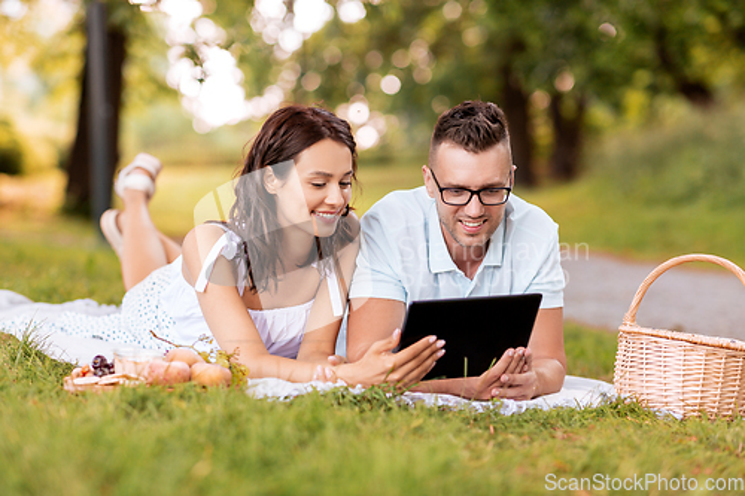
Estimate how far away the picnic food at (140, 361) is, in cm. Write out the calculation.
Edge pixels: (113, 351), (163, 357)
True size ≈ 20.9 cm
Apparent size = √((163 − 113)² + (357 − 351)²) = 50 px
Focal length ≈ 660 px
Distance = focal length × true size ÷ apparent size = 660 × 20.9 ÷ 50 = 275.9 cm
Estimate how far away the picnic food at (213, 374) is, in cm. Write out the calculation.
Edge pixels: (190, 373), (231, 376)
True size ≈ 17.1 cm
Apparent size = √((231 − 190)² + (376 − 373)²) = 41 px
Distance = focal length × true size ÷ apparent size = 660 × 17.1 ÷ 41 = 275.3 cm
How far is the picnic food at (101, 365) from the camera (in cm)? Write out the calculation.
Edge pixels: (91, 365), (113, 365)
True size ≈ 9.5 cm
Apparent size = 113 − 91 = 22 px
Distance = focal length × true size ÷ apparent size = 660 × 9.5 ÷ 22 = 285.0 cm
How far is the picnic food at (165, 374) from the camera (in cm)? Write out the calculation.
Edge pixels: (146, 372), (191, 374)
True size ≈ 18.4 cm
Apparent size = √((191 − 146)² + (374 − 372)²) = 45 px
Distance = focal length × true size ÷ apparent size = 660 × 18.4 ÷ 45 = 269.9 cm
